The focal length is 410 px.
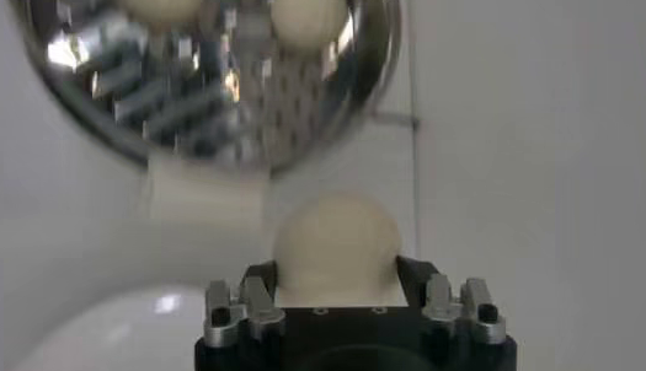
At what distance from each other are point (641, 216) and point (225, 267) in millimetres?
423

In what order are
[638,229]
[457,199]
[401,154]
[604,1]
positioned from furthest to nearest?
[401,154]
[457,199]
[604,1]
[638,229]

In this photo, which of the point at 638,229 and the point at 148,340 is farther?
the point at 148,340

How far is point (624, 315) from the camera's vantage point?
0.363 meters

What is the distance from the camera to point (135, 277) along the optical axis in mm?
439

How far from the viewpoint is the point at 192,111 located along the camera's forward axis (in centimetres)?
34.5

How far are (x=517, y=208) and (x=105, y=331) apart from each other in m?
0.462

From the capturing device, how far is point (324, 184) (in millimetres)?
546

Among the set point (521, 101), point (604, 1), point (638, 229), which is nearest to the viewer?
point (638, 229)

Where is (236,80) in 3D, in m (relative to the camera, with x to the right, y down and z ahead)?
(-0.078, -0.095, 0.365)

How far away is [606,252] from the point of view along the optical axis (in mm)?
384

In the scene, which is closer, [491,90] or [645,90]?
[645,90]

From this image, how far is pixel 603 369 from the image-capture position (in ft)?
1.239

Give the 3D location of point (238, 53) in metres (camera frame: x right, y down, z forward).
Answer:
(-0.078, -0.121, 0.367)

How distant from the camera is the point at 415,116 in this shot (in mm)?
626

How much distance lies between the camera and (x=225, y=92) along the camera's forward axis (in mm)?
359

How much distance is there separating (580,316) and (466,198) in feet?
0.608

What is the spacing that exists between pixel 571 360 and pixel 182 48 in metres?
0.474

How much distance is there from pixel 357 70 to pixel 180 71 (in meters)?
0.159

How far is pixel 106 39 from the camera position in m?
0.318

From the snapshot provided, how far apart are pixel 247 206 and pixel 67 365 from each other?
26.4cm

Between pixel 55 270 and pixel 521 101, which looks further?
pixel 521 101

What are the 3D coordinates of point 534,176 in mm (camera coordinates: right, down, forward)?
(238, -10, 454)
